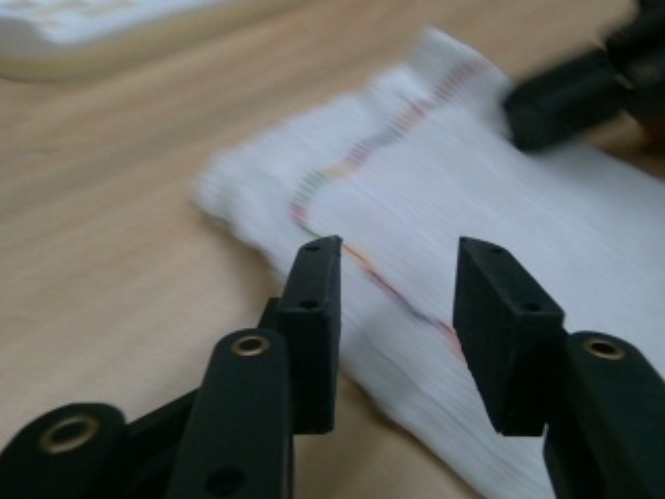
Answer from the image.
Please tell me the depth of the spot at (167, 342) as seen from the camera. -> 13.3 cm
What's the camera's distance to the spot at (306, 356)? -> 7.5 cm
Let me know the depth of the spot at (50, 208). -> 15.7 cm
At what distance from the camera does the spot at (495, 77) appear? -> 20.7 cm
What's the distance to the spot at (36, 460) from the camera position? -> 5.2 cm
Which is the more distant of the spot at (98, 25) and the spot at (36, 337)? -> the spot at (98, 25)
